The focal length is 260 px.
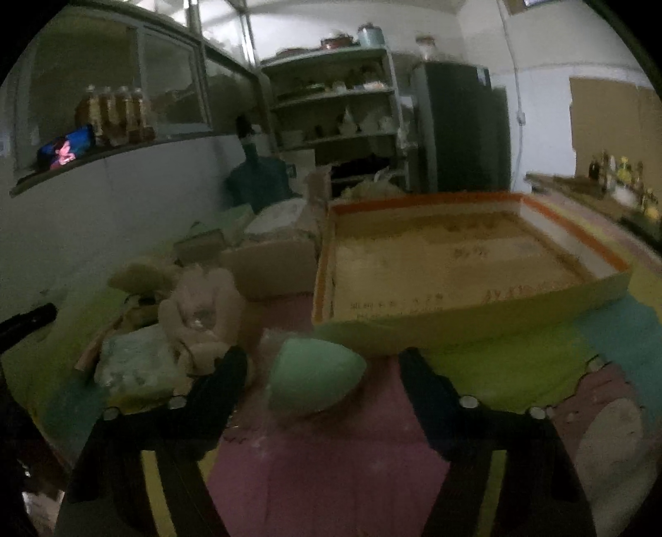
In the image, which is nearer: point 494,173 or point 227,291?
point 227,291

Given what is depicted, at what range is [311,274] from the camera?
0.213 metres

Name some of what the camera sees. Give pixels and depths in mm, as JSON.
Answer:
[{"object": "tall dark fridge", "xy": [463, 123], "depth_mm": 1392}, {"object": "pale metal shelf rack", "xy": [331, 94], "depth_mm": 1521}]

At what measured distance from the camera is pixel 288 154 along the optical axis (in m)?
1.228

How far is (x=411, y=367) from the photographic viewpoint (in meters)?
0.093

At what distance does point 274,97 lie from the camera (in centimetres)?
154.4

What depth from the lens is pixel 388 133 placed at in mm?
1675

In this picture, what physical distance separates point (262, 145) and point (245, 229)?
165.2 centimetres

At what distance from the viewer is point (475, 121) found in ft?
4.472

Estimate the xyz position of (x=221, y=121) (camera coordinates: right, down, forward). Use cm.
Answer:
(-57.8, -89.4, 112.4)

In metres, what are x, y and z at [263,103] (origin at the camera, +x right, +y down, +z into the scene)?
(-0.476, -1.379, 1.566)

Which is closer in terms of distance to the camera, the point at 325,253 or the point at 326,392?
the point at 326,392

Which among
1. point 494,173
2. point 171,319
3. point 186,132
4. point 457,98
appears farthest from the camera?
point 494,173

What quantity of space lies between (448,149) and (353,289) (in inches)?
72.82

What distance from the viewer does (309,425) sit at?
120 mm

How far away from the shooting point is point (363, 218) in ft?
1.081

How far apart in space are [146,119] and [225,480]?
79.6 cm

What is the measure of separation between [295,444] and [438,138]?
6.415 ft
